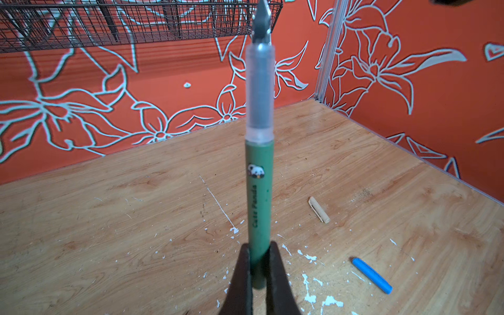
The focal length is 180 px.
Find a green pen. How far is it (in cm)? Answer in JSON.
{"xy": [260, 53], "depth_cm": 6.0}
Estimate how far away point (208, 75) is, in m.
0.559
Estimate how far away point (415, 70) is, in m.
0.525
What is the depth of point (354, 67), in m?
0.676
